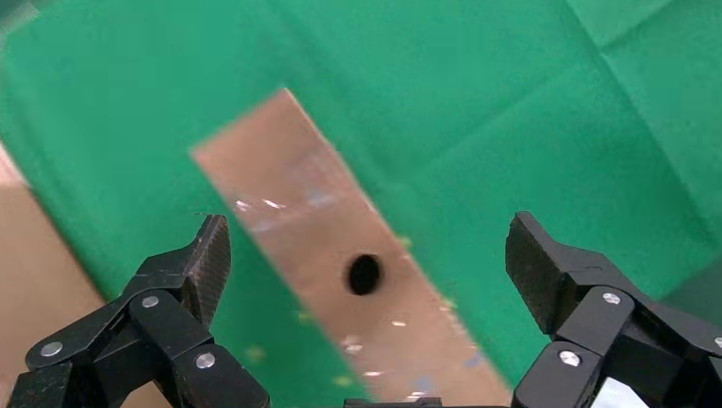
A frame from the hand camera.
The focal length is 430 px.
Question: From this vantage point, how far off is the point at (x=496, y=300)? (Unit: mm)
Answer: 472

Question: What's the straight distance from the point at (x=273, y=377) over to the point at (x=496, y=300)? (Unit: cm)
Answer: 24.7

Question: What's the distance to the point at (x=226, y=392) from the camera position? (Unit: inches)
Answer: 3.1

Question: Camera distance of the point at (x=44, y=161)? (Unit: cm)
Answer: 37.0

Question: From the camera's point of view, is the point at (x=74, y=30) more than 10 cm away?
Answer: yes

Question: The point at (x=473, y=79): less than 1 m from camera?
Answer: yes

